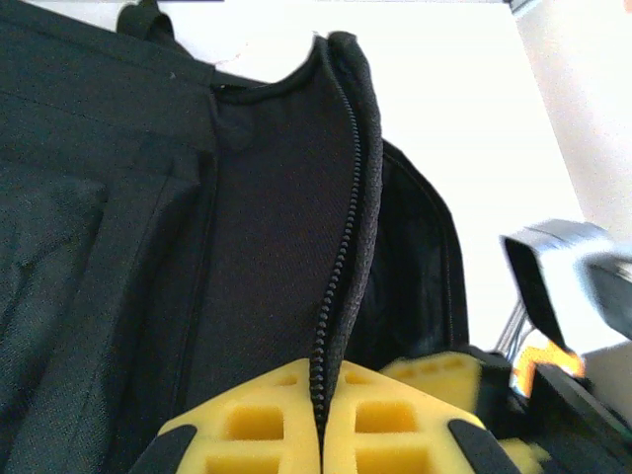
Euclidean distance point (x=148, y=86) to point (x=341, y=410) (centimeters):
33.7
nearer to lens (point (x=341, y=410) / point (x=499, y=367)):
point (x=341, y=410)
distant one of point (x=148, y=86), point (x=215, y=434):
point (x=148, y=86)
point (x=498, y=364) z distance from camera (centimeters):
17.4
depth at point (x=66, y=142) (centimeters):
29.4
